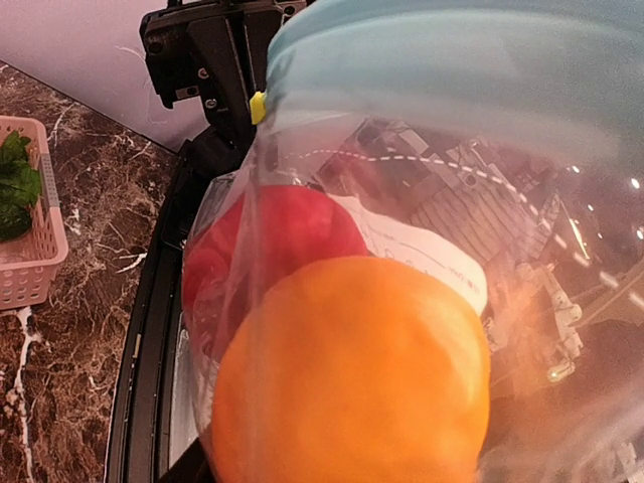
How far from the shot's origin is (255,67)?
13.6 cm

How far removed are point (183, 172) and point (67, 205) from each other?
0.24 m

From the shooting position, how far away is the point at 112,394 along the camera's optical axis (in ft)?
0.88

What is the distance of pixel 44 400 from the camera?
217mm

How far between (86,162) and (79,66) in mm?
254

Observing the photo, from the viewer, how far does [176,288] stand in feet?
1.36

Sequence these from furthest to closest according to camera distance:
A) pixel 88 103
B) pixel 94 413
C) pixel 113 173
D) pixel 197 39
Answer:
pixel 88 103, pixel 113 173, pixel 94 413, pixel 197 39

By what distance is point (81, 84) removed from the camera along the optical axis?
51.9cm

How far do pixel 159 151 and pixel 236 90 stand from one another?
51.5 centimetres

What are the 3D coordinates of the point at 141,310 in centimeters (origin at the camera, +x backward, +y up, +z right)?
(-35.6, -7.7, -19.6)

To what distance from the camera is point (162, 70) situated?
0.16 m

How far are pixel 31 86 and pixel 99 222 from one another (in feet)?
1.10

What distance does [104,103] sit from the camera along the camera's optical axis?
56.0 cm

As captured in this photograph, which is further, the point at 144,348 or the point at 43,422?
the point at 144,348

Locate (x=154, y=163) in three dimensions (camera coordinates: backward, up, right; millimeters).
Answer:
(-543, 137, -274)

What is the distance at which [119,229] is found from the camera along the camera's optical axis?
0.40m

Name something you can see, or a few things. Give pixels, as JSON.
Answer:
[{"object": "orange fruit", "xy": [352, 372]}]

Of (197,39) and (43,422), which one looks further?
(43,422)
